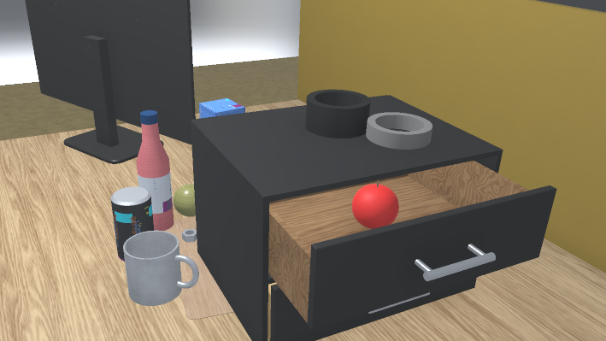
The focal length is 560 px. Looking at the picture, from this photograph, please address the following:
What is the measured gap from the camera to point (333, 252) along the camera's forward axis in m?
0.608

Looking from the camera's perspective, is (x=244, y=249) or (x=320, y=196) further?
(x=320, y=196)

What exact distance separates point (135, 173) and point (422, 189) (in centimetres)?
68.7

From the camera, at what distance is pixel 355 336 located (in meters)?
0.830

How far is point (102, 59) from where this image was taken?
4.379ft

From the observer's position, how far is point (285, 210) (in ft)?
2.939

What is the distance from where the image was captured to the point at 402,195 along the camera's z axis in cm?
96.1

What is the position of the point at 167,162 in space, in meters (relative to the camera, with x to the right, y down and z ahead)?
(-0.253, -0.014, 1.039)

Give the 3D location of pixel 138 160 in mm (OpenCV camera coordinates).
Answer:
(-304, -19, 1030)

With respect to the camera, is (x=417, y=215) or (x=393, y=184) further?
(x=393, y=184)

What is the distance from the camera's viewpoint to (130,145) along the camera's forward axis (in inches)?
56.62

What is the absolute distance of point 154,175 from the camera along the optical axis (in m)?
1.029

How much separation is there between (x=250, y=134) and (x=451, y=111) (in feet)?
1.938

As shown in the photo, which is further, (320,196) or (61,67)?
(61,67)

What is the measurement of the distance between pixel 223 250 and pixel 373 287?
29.3cm

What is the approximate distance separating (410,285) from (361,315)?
0.161 m

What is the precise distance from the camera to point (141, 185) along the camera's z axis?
1.044m

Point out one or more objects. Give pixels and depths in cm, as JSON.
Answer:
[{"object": "mug", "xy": [156, 272], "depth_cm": 85.2}, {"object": "bottle", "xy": [155, 172], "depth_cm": 102.6}, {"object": "ball", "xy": [185, 200], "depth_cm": 109.7}, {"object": "monitor", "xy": [114, 49], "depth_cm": 133.1}]
